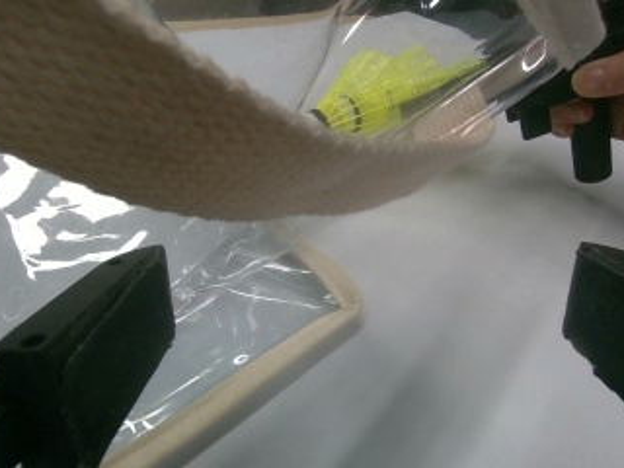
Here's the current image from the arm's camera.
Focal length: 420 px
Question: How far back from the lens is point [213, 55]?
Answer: around 15.7 in

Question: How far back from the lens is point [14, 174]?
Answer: around 8.8 in

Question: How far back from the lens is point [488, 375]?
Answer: around 6.9 in

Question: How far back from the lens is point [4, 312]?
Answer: around 6.5 in

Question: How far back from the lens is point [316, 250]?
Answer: around 8.4 in

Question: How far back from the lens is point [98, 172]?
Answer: around 2.0 in

